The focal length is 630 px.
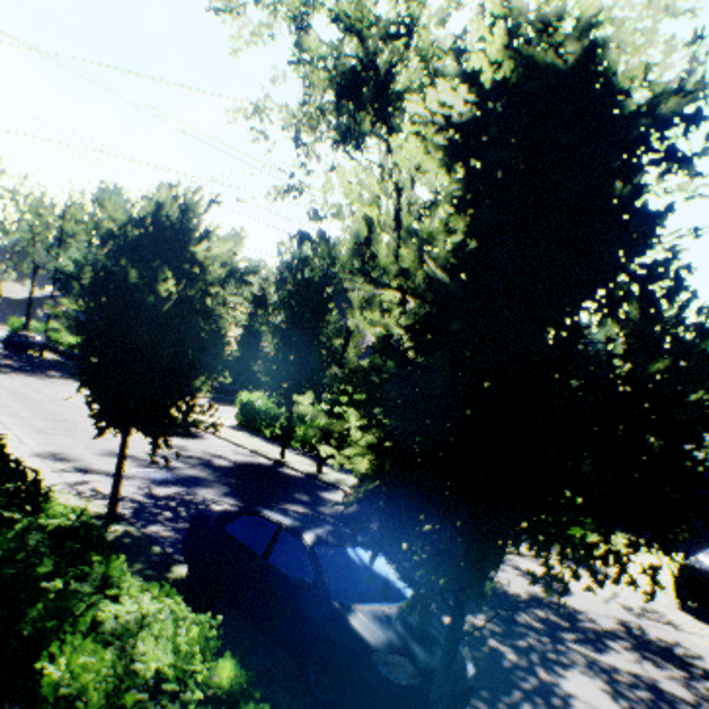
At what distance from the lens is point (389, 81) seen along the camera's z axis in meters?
27.3

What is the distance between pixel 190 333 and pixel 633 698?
9314mm

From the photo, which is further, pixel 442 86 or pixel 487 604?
pixel 487 604

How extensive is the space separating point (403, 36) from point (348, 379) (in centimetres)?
2252

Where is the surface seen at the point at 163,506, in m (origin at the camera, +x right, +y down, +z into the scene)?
(-4.40, 3.52, 13.64)

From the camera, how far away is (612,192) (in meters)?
5.20

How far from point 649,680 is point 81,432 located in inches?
704

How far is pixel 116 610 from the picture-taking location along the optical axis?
4.58m

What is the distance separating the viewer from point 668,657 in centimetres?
1118

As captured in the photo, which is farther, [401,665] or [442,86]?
[401,665]

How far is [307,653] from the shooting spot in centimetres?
703

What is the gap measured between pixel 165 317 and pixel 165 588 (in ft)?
20.5

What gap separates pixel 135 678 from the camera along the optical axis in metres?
3.68

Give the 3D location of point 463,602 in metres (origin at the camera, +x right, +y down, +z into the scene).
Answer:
(0.99, 2.29, 5.52)

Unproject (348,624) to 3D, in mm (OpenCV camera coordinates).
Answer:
(-74, 3076, 6718)

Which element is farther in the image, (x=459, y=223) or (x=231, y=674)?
(x=459, y=223)

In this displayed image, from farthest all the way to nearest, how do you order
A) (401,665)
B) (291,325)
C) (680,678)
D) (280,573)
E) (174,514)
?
(291,325) → (174,514) → (680,678) → (280,573) → (401,665)

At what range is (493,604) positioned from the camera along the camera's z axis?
11949mm

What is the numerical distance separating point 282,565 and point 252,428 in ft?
75.7

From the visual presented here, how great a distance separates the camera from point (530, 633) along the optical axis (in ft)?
35.3

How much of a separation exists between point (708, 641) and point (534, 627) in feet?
14.1

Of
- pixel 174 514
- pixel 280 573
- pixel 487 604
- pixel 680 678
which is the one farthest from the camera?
pixel 174 514

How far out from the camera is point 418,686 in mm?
6333
